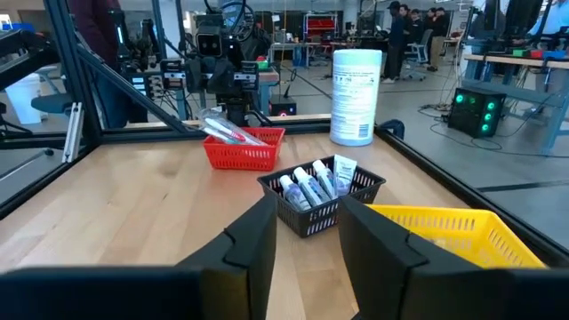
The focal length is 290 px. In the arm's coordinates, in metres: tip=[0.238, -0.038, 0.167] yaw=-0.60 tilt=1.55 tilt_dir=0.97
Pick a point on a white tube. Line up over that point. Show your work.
White tube: at (344, 164)
Spot straight below the gripper: below the image
Error right in the image ≈ 0.081 m
Error up in the image ≈ 0.319 m
Image right, in the arm's axes = (cos(yaw), sin(yaw)) = (cos(-0.60), sin(-0.60)) = (0.825, -0.565)
Image up, in the arm's axes = (-sin(yaw), cos(yaw)) = (0.565, 0.825)
Move = error right · image right + error up · image up = 0.081 · (0.825, -0.565) + 0.319 · (0.565, 0.825) = (0.247, 0.217) m
Target = tip + move = (0.238, -0.038) + (0.247, 0.217) = (0.485, 0.179) m
Length of the move = √(0.247² + 0.217²) = 0.329 m
Lined up already (within 0.02 m)? 0.329 ≥ 0.02, so no
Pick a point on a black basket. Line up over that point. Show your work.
Black basket: at (308, 221)
Spot straight below the gripper: below the image
Error right in the image ≈ 0.018 m
Error up in the image ≈ 0.212 m
Image right, in the arm's axes = (cos(yaw), sin(yaw)) = (cos(-0.60), sin(-0.60)) = (0.825, -0.565)
Image up, in the arm's axes = (-sin(yaw), cos(yaw)) = (0.565, 0.825)
Move = error right · image right + error up · image up = 0.018 · (0.825, -0.565) + 0.212 · (0.565, 0.825) = (0.135, 0.165) m
Target = tip + move = (0.238, -0.038) + (0.135, 0.165) = (0.373, 0.127) m
Length of the move = √(0.135² + 0.165²) = 0.213 m
Lined up already (within 0.02 m)? 0.213 ≥ 0.02, so no
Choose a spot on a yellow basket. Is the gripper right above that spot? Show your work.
Yellow basket: at (468, 231)
Spot straight below the gripper: below the image
Error right in the image ≈ 0.202 m
Error up in the image ≈ 0.183 m
Image right, in the arm's axes = (cos(yaw), sin(yaw)) = (cos(-0.60), sin(-0.60)) = (0.825, -0.565)
Image up, in the arm's axes = (-sin(yaw), cos(yaw)) = (0.565, 0.825)
Move = error right · image right + error up · image up = 0.202 · (0.825, -0.565) + 0.183 · (0.565, 0.825) = (0.270, 0.037) m
Target = tip + move = (0.238, -0.038) + (0.270, 0.037) = (0.508, -0.001) m
Length of the move = √(0.270² + 0.037²) = 0.273 m
Lined up (within 0.02 m)? 0.273 ≥ 0.02, so no
